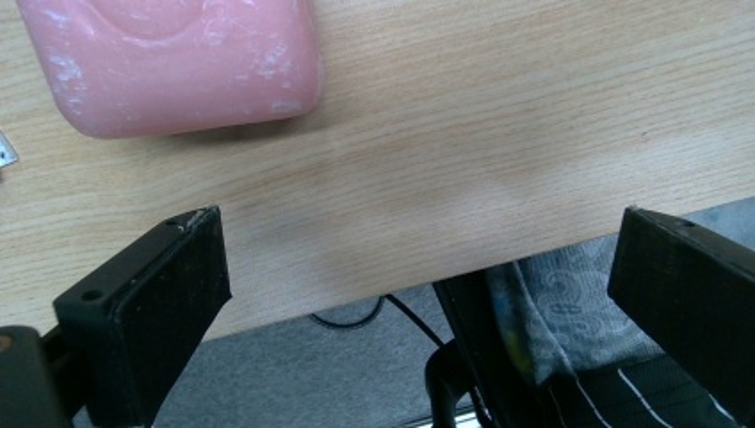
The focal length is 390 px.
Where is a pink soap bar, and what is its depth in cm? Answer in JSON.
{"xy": [161, 66], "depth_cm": 8.0}
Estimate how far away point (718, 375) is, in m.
0.068
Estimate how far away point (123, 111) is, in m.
0.083
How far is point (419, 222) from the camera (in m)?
0.118
